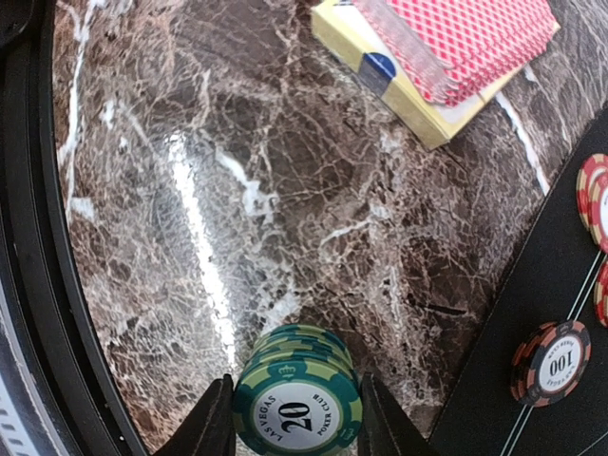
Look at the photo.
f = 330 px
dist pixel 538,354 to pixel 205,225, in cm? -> about 14.2 centimeters
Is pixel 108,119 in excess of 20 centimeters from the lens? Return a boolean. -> false
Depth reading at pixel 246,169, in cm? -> about 11.5 centimeters
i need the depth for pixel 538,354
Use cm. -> about 9.9 centimeters
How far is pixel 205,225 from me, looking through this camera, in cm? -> about 11.6 centimeters
